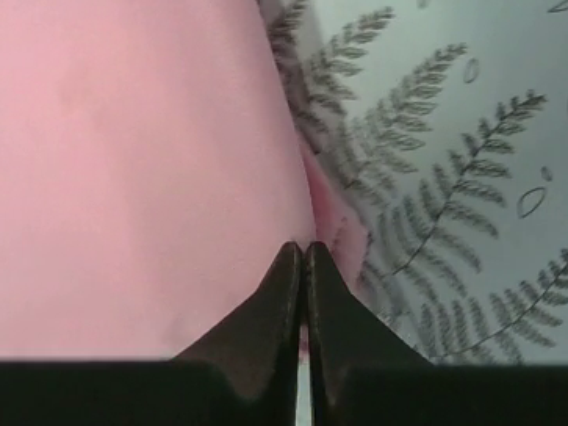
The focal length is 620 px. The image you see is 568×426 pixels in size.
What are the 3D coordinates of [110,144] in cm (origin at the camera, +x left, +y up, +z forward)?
(4.9, 1.9, 17.6)

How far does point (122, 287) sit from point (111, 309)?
0.01 metres

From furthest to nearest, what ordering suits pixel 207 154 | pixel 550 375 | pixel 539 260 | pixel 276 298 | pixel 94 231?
pixel 94 231 → pixel 207 154 → pixel 539 260 → pixel 276 298 → pixel 550 375

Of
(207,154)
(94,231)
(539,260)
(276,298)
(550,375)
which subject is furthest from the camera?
(94,231)

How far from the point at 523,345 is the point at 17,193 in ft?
0.52

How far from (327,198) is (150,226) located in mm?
56

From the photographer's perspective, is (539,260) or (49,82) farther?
(49,82)

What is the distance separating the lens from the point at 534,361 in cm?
14.8

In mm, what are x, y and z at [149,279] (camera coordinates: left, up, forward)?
(41, -20, 190)

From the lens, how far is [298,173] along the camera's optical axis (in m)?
0.15

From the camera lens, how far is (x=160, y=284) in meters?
0.19

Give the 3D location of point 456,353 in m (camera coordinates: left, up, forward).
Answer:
(-0.044, -0.035, 0.156)

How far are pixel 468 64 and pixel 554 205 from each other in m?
0.04

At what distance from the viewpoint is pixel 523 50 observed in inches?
4.87

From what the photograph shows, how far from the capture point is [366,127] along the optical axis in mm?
145

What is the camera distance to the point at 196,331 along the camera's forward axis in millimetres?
189

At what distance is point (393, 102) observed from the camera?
14.0 cm

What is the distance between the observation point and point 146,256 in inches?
7.35

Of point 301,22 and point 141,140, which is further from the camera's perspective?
point 141,140

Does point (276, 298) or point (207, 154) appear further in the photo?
point (207, 154)

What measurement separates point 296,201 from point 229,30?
0.04m

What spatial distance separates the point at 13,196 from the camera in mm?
204
